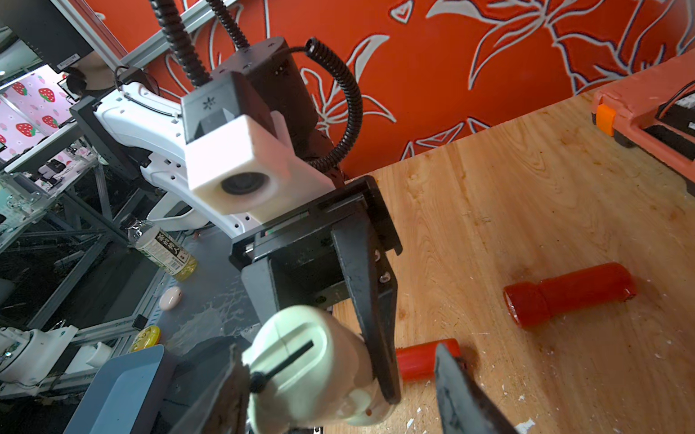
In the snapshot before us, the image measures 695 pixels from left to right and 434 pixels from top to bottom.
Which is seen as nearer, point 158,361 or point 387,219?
point 387,219

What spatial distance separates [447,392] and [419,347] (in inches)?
12.16

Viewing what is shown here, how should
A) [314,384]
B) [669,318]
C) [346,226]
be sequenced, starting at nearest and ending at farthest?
[314,384]
[346,226]
[669,318]

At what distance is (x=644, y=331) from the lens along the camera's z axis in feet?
1.059

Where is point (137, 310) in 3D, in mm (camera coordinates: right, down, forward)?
(-534, 220, 765)

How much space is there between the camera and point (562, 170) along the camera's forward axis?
1.588 feet

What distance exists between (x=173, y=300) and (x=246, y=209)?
2.364ft

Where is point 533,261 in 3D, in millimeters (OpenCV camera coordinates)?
(249, 55, 416)

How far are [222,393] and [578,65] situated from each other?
773mm

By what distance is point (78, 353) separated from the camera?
2.465 ft

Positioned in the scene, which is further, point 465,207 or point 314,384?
point 465,207

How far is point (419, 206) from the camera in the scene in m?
0.572

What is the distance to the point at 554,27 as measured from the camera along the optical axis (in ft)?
1.801

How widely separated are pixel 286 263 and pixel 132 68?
1.862 feet

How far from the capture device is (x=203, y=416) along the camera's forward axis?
71 mm

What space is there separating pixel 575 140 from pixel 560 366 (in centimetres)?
35.4

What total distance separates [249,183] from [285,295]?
72 mm

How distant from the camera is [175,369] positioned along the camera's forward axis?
57.9 cm

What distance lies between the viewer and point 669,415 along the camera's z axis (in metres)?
0.280

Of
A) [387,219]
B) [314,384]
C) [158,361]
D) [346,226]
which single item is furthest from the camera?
[158,361]

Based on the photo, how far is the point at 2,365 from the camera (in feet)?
2.281

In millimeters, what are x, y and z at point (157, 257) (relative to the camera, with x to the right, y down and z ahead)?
(-459, 90, 721)

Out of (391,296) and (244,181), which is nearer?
(244,181)
